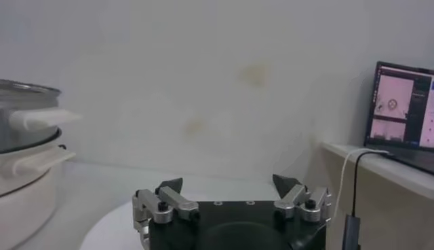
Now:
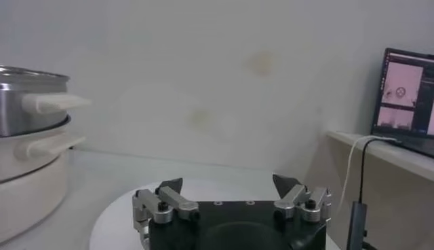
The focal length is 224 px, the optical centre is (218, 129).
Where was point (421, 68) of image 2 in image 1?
[412, 82]
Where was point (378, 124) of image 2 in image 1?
[371, 136]
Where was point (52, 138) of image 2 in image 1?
[41, 154]
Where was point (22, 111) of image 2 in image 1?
[9, 128]
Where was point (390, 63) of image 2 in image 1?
[381, 76]
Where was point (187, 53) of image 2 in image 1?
[181, 65]
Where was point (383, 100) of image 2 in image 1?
[375, 113]
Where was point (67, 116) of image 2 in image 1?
[58, 130]
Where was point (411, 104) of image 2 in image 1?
[403, 117]
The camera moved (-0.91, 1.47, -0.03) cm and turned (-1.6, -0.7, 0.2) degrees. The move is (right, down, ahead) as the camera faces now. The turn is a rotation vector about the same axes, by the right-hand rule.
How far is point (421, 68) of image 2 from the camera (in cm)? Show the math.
Same point in image 1: (412, 82)
Lens distortion: small
Without the rotation = (412, 82) rotated by (1.6, 0.7, -0.2) degrees = (418, 74)
Parallax in y = 74 - 68 = 6 px, too small to triangulate
Depth ≈ 63.7 cm
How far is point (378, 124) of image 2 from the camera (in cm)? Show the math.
Same point in image 1: (371, 136)
Lens distortion: small
Without the rotation = (371, 136) rotated by (1.6, 0.7, -0.2) degrees = (375, 129)
Parallax in y = 129 - 124 = 5 px, too small to triangulate
Depth ≈ 65.3 cm
